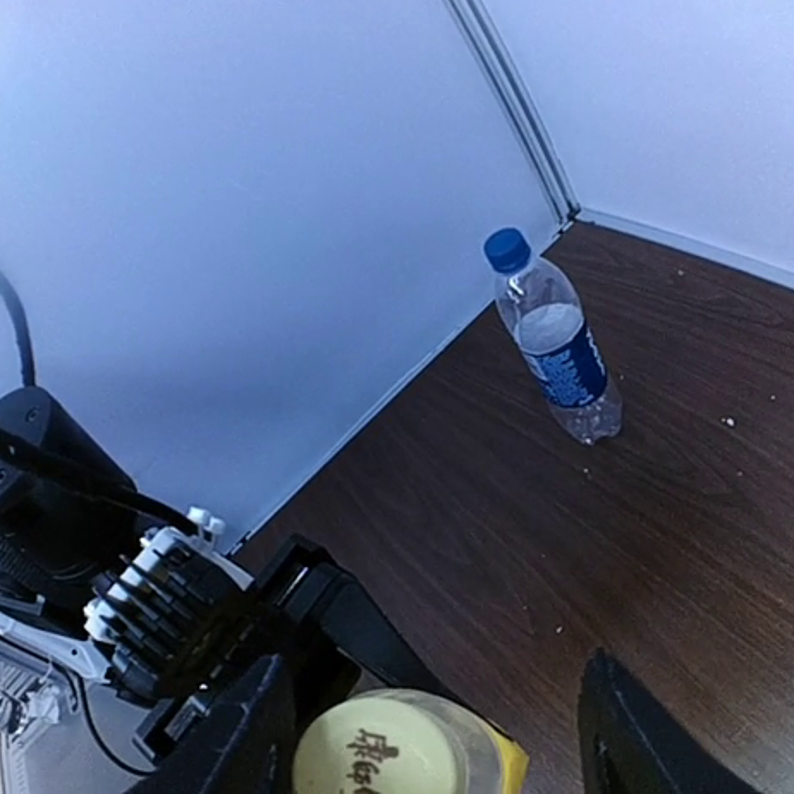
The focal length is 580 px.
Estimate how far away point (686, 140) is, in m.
0.54
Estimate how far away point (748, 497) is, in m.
0.42
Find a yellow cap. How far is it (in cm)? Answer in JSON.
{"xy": [372, 743], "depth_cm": 8.3}
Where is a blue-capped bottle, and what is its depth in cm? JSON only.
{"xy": [540, 308], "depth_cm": 42.1}
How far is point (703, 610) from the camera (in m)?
0.39
